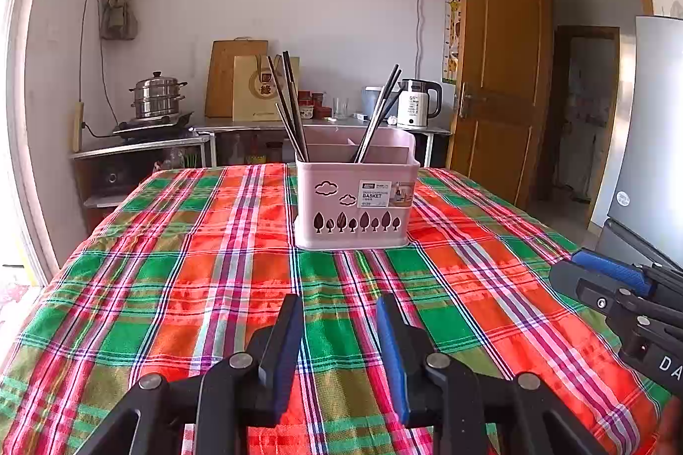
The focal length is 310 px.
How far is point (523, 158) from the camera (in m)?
1.68
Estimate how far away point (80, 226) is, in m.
1.11
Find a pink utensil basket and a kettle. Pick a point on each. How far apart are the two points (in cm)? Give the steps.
Pink utensil basket: pixel (352, 206), depth: about 36.4 cm
Kettle: pixel (413, 100), depth: about 131.0 cm
Offset in the image plane: about 63.2 cm
Depth offset = 131.0 - 36.4 = 94.6 cm
Total distance = sqrt(offset in the image plane^2 + depth offset^2) = sqrt(63.2^2 + 94.6^2) = 113.8 cm
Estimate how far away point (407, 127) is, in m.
1.35
